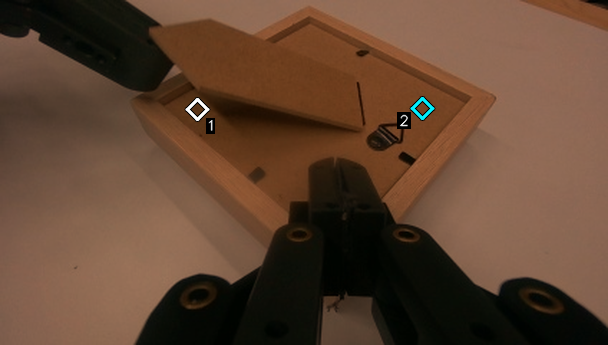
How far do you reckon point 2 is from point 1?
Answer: 10.2 centimetres
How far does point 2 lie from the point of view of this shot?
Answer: 14.4 centimetres
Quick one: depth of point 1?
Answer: 13.9 centimetres
